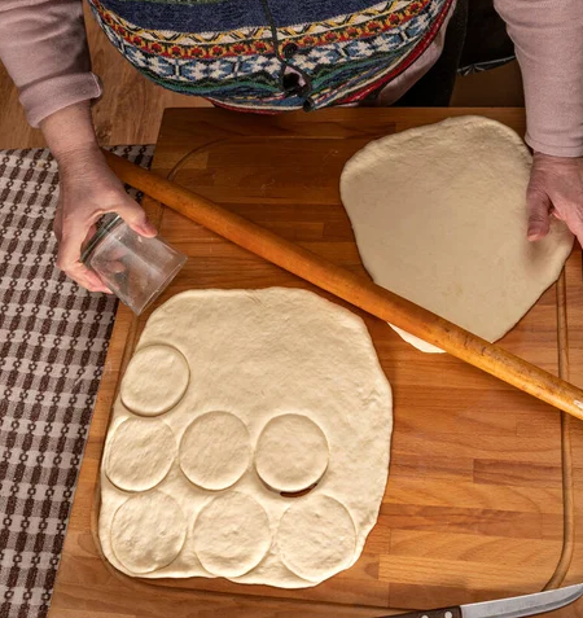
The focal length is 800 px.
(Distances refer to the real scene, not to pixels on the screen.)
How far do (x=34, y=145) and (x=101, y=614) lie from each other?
1.72 meters

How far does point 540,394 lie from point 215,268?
0.50 metres

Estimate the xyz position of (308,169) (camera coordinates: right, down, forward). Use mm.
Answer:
(27, -220, 1255)

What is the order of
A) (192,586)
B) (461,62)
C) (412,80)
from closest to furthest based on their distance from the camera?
(192,586) → (412,80) → (461,62)

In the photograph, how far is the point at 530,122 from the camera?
112 cm

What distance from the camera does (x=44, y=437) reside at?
124 cm

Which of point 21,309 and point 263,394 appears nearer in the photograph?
point 263,394

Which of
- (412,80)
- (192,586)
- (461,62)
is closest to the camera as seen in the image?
(192,586)

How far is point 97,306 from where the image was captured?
1.31 meters

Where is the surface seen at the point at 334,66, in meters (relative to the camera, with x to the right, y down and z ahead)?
(0.06, -0.31, 1.02)

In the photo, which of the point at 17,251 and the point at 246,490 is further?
the point at 17,251

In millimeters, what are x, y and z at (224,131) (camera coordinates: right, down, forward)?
(-109, -290, 1302)

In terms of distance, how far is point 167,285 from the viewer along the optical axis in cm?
120

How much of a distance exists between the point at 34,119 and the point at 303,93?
39 cm

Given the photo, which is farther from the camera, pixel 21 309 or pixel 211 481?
pixel 21 309

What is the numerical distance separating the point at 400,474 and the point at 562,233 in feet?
1.37

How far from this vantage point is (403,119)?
1.27 m

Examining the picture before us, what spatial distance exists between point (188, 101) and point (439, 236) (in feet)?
4.54

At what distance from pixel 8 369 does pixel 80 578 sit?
40cm

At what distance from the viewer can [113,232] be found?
1135 mm

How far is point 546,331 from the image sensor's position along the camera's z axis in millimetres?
1099

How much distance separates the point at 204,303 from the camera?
117cm

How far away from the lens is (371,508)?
40.0 inches
